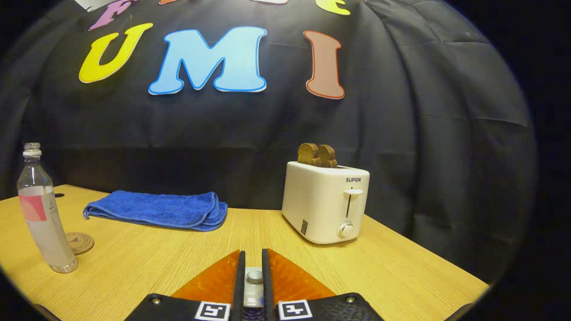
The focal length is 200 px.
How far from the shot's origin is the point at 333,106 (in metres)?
0.58

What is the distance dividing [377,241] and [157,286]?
416 millimetres

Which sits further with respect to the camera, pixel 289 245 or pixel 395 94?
pixel 395 94

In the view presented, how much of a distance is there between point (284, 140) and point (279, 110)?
0.325 feet

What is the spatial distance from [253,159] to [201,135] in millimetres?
159

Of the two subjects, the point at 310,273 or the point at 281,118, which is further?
the point at 281,118

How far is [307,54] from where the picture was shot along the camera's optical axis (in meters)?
0.55

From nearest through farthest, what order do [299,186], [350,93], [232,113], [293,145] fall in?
[299,186] → [232,113] → [293,145] → [350,93]

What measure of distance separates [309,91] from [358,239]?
0.48 meters

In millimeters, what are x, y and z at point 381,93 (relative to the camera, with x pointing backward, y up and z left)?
(-601, 278, -366)

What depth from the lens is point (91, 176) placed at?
385mm

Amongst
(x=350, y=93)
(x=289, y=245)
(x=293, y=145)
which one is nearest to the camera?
(x=289, y=245)

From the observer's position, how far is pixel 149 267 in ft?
0.58

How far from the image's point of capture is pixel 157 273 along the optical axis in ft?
0.56

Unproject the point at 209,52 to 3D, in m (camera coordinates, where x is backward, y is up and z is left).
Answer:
(-0.457, 0.381, 0.209)

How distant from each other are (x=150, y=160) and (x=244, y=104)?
32.4cm

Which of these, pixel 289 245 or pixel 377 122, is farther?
pixel 377 122

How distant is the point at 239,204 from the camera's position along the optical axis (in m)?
0.52

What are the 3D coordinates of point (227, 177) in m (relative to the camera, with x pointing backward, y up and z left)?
(-0.502, -0.053, 0.158)

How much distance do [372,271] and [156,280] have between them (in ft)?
1.04

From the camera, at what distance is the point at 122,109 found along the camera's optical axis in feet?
1.28

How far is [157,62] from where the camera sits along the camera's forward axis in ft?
1.35

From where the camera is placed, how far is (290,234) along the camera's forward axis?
384mm
